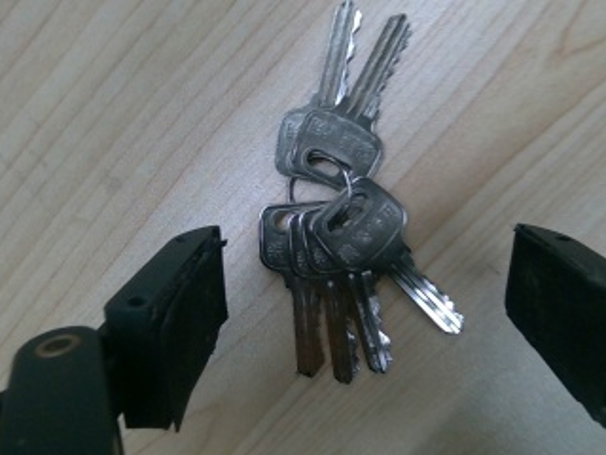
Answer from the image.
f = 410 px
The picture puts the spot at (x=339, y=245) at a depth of 12 centimeters.
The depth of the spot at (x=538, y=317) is 8 centimeters.
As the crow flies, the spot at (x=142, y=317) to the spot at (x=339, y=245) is 6 centimeters.
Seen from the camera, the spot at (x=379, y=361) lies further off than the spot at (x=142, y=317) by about 6 centimeters.
